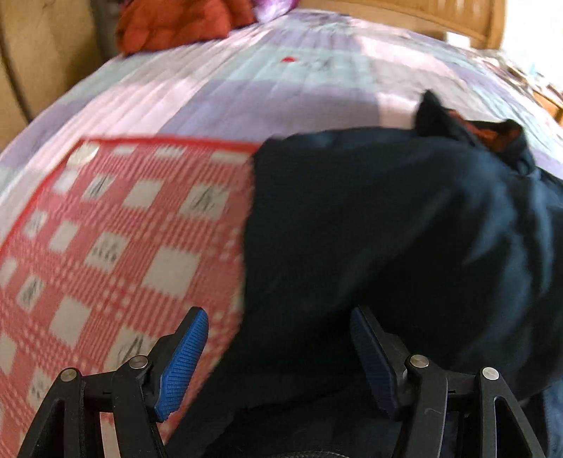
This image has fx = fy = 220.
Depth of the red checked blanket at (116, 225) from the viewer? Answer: 17.7 centimeters.
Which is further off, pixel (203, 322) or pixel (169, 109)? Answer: Pixel (169, 109).
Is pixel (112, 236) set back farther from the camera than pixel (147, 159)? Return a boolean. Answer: False
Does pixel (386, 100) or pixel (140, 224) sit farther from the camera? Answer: Pixel (386, 100).
